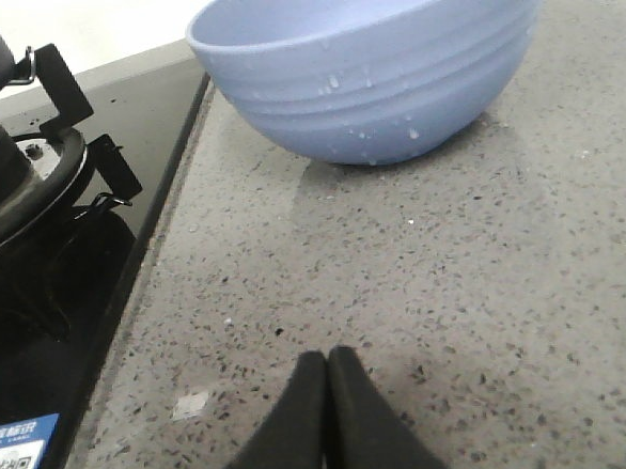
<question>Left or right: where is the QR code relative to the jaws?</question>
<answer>Left</answer>
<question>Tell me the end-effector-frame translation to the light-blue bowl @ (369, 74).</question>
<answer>Right by 1.2 cm; up by 6.4 cm; forward by 6.8 cm</answer>
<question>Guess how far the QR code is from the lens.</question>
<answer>15.6 cm</answer>
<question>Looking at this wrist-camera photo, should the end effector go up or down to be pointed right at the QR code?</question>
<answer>Down</answer>
